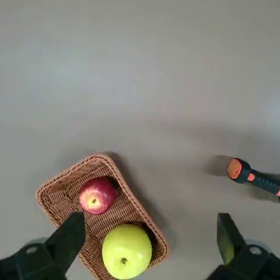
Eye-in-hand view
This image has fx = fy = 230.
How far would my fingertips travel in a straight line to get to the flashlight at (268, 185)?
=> 40.7 cm
